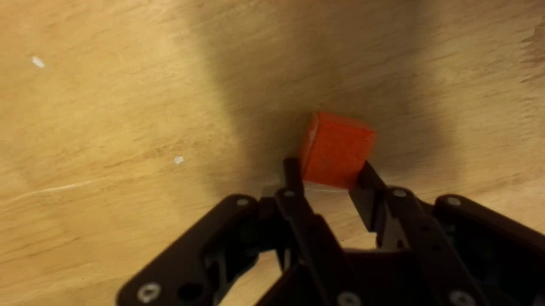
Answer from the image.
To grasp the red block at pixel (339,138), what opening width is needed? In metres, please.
0.030 metres
